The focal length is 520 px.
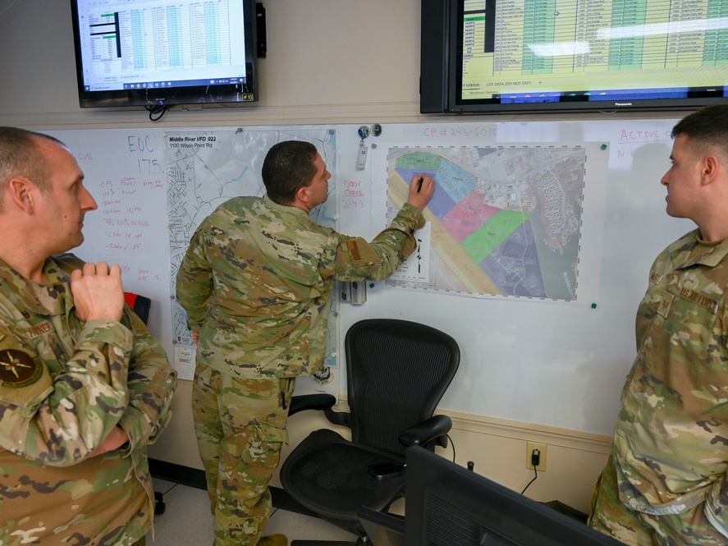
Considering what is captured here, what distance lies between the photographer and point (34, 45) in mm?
2872

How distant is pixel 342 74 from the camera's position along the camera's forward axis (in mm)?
2273

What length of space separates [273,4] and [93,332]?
1.79 metres

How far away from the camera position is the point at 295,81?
7.74 ft

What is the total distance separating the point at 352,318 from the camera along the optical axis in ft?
7.88

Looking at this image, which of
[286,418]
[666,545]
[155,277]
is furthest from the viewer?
[155,277]

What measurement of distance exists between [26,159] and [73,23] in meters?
1.85

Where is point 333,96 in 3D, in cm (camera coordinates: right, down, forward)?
(-13, -78, 231)

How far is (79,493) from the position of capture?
119cm

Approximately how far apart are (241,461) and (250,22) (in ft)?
6.00

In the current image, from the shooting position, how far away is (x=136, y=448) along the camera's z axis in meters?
1.32

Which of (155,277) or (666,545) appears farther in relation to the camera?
(155,277)

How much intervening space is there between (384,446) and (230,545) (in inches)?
29.6

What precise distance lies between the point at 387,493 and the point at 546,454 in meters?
0.69

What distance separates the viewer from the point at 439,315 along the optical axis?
2244 mm

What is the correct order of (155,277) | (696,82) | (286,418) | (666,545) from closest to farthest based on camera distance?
(666,545), (696,82), (286,418), (155,277)

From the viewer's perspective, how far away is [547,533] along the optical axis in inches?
23.7

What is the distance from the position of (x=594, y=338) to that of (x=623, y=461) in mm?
686

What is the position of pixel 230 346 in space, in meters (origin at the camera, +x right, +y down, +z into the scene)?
(-0.53, 0.30, 2.10)

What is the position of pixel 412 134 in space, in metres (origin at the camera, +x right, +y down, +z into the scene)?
(0.20, -0.58, 2.17)

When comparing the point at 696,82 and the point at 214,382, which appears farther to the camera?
the point at 214,382

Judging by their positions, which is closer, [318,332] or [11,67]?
[318,332]

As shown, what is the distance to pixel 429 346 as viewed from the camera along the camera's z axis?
2129mm
